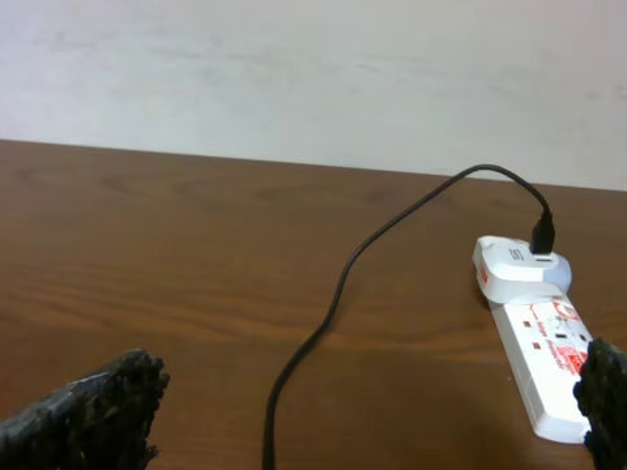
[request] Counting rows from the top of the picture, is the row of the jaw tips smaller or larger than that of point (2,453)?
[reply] smaller
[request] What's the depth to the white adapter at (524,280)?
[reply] 32.4 cm
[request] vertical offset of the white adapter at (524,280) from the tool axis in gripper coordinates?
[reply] 9.6 cm down
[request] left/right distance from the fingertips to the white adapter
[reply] 12.5 cm right
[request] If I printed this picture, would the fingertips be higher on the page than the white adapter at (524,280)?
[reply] no
